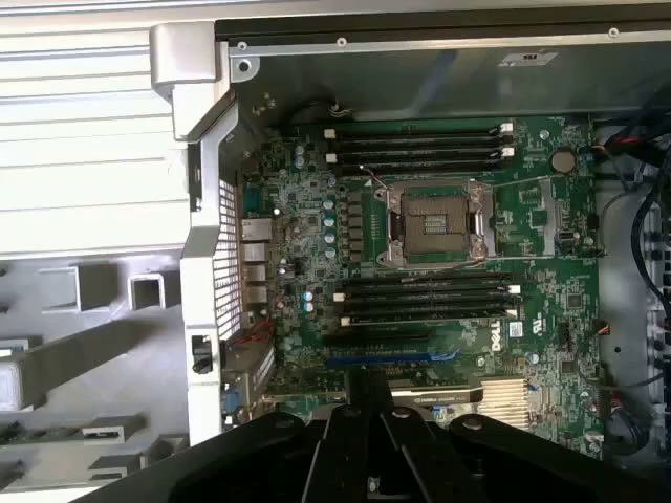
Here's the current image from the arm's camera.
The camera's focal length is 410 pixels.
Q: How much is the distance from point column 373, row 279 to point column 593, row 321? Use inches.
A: 7.8
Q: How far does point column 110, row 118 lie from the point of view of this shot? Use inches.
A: 14.7
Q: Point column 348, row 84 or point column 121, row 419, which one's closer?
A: point column 348, row 84
